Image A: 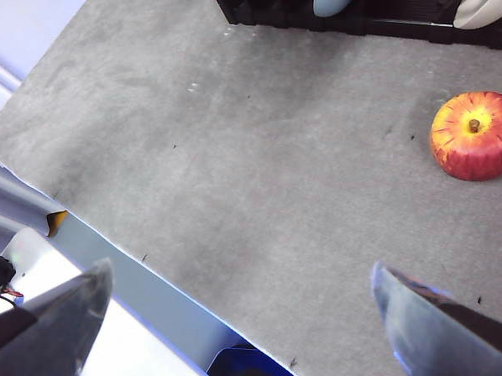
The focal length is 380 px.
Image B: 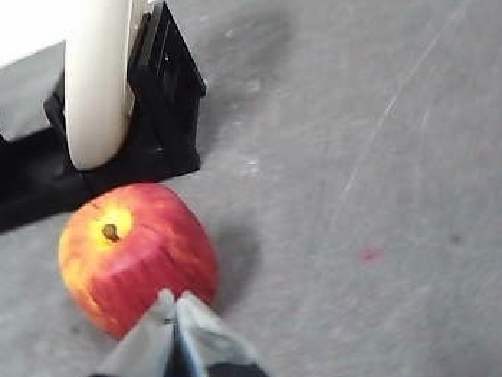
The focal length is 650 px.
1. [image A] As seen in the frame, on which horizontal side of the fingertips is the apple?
Right.
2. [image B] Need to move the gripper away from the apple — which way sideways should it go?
Right.
